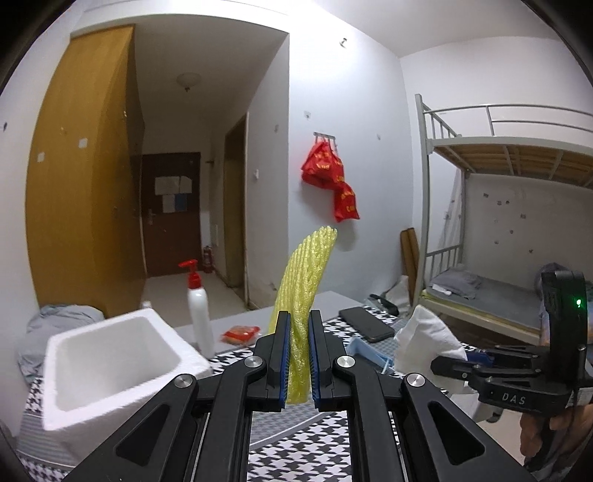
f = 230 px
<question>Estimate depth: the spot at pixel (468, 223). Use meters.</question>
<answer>1.79 m</answer>
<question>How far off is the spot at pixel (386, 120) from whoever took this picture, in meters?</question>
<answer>1.88 m</answer>
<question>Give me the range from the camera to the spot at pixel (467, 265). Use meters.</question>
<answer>1.85 m</answer>
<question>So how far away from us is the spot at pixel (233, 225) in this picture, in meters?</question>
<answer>2.81 m</answer>
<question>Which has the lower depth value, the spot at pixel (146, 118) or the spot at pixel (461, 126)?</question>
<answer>The spot at pixel (461, 126)</answer>
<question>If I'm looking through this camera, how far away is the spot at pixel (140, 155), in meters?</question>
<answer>2.67 m</answer>
